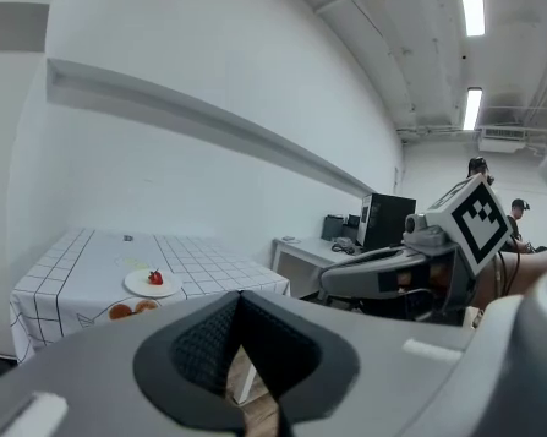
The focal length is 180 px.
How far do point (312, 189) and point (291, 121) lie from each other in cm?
69.4

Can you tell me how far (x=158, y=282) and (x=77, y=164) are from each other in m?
0.702

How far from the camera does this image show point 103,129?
57.1 centimetres

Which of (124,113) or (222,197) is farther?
(222,197)

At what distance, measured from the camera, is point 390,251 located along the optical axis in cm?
21.0

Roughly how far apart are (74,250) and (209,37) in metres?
1.175

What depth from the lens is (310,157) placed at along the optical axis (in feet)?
5.011

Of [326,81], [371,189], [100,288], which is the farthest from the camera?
[371,189]

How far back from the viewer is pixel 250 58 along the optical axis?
2.882 feet

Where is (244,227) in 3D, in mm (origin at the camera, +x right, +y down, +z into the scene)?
(-199, 60, 1252)

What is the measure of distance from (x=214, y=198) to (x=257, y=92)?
0.700 metres

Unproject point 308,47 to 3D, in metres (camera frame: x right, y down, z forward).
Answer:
(0.364, -1.458, 1.231)

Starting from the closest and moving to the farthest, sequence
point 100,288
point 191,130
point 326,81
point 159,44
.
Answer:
point 100,288 → point 159,44 → point 191,130 → point 326,81

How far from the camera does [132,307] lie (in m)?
0.323

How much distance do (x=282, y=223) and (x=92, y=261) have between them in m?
1.275

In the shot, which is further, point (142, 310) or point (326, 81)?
point (326, 81)

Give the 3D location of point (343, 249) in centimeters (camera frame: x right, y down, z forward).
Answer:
(54.6, 24.1, 143.3)

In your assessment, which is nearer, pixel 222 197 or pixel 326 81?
pixel 222 197

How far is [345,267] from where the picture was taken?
18.1 cm

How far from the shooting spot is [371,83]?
2320 millimetres

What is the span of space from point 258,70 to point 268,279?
3.824ft

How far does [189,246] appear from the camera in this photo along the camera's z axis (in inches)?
31.96

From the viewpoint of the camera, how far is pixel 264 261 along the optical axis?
1462 millimetres
